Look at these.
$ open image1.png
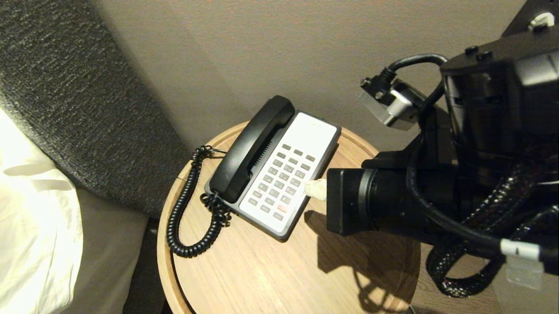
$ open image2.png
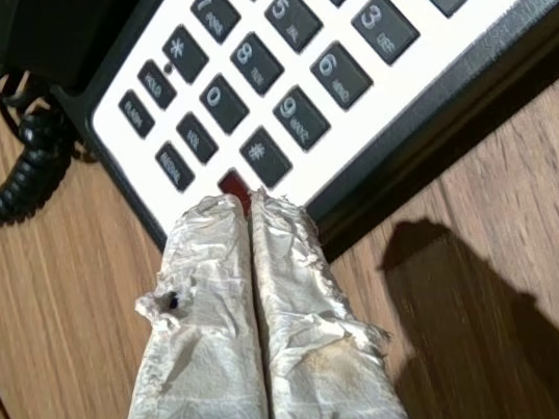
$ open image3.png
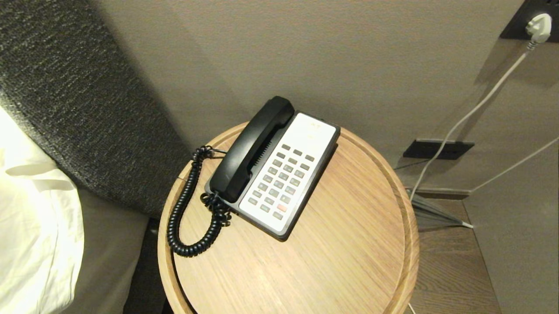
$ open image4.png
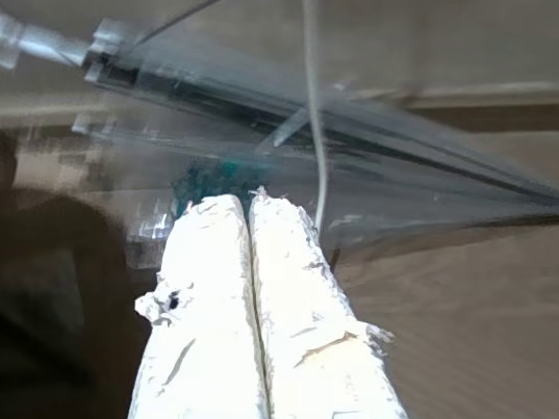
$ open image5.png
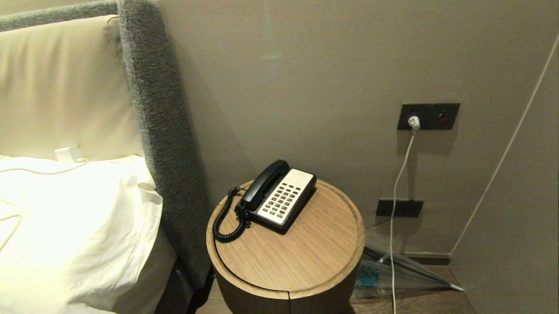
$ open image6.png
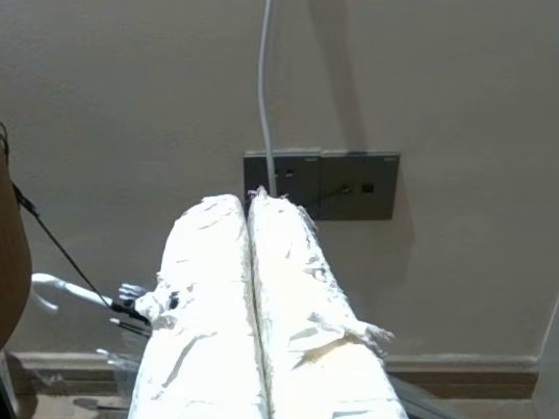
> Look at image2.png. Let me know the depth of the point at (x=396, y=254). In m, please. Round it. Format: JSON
{"value_m": 0.21}
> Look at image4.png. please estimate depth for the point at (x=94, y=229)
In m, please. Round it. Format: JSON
{"value_m": 0.80}
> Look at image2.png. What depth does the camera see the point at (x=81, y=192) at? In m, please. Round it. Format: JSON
{"value_m": 0.26}
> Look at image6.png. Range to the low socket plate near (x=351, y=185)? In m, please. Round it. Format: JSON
{"value_m": 0.79}
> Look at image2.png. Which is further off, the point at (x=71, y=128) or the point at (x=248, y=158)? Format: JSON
{"value": "point at (x=71, y=128)"}
